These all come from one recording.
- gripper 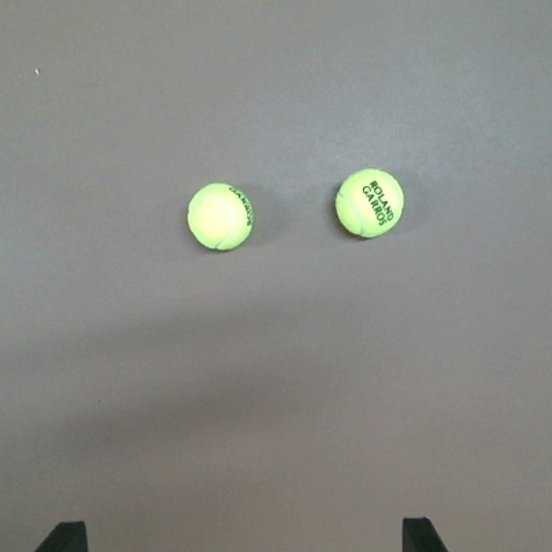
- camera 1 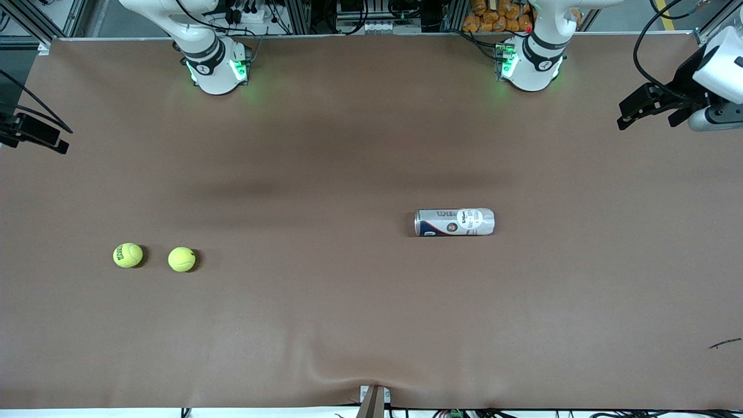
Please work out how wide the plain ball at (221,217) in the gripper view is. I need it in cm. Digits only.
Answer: 6.8
